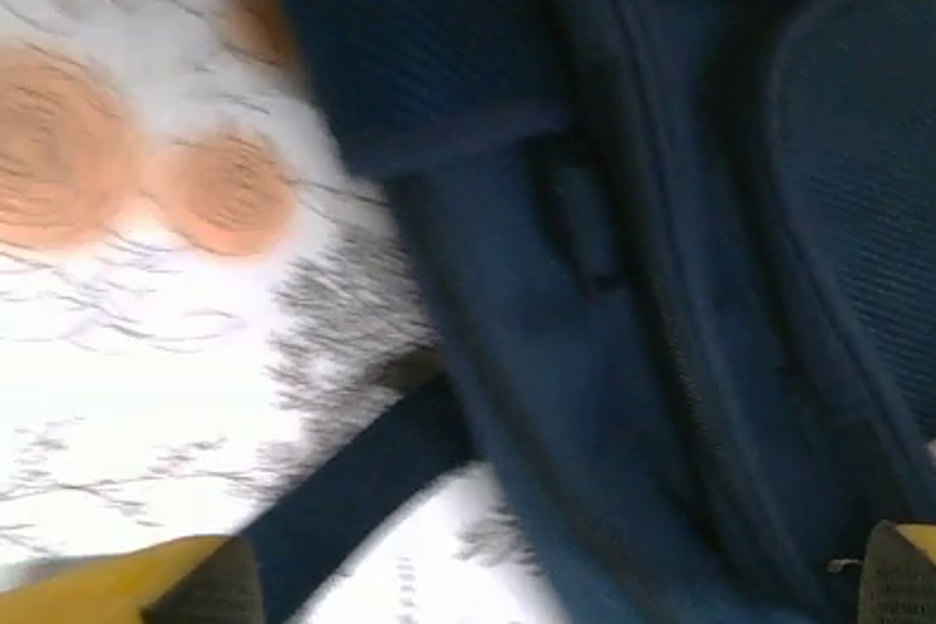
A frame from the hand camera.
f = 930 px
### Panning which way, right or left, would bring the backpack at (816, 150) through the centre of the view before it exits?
Right.

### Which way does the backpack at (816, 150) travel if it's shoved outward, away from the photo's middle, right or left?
Right.

